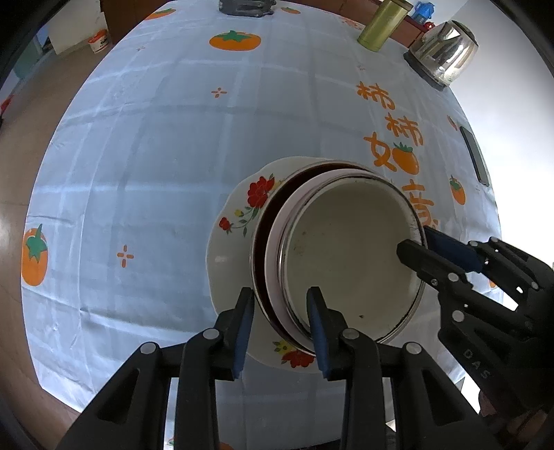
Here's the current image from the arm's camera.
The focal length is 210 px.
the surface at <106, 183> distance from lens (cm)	17.1
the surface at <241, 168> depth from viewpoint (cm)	20.5
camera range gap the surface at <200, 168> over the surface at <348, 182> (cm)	7.9
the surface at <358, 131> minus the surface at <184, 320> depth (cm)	7.6
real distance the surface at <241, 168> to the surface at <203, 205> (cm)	5.3
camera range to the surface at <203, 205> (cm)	19.1
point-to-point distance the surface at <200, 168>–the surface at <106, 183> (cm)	11.4
